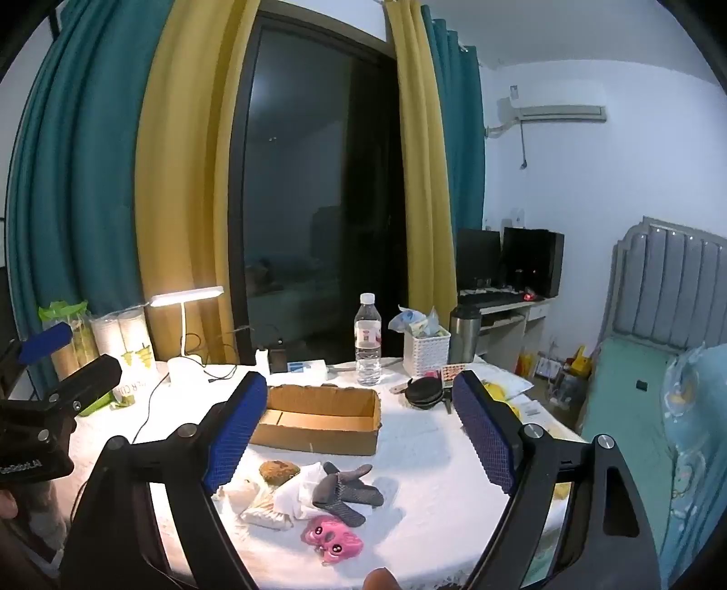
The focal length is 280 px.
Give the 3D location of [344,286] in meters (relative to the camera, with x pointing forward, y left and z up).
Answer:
(1.318, 0.069, 0.047)

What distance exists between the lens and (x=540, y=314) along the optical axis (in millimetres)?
1611

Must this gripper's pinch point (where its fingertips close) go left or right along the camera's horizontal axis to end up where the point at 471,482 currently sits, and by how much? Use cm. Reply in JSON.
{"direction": "right", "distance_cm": 17.8}

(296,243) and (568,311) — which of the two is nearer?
(296,243)

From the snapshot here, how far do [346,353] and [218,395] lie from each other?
0.875 metres

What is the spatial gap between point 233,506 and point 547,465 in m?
0.430

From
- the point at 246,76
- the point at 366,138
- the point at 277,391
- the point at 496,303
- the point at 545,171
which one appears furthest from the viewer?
the point at 545,171

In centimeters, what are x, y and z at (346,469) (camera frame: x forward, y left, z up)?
(40.1, 2.1, -28.7)

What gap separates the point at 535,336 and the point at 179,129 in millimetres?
2252

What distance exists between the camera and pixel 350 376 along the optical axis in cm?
71.5

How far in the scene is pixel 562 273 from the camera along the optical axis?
170.2cm

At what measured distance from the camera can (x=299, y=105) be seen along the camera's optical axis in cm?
97.4

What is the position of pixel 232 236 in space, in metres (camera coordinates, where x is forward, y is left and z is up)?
(0.929, 0.459, 0.218)

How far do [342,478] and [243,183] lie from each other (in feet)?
3.193

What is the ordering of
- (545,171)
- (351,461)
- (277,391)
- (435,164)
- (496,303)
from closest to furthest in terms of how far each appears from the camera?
(351,461) < (277,391) < (435,164) < (496,303) < (545,171)

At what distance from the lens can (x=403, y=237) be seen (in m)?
1.296

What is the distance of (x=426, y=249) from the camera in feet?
3.884

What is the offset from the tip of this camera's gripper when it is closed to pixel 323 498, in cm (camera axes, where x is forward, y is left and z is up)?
(16.6, 4.8, -22.9)

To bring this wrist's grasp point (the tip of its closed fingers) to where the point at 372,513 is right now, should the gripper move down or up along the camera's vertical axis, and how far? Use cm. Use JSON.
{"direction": "down", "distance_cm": 27.4}

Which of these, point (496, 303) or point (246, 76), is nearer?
point (246, 76)

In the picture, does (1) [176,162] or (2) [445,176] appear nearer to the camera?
(1) [176,162]

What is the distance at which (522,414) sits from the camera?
46.7 centimetres

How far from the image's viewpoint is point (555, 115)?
1.413 meters

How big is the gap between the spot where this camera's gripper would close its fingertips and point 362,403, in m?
0.444

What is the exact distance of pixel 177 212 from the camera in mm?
629

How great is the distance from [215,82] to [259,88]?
264mm

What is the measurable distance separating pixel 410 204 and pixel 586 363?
1706 millimetres
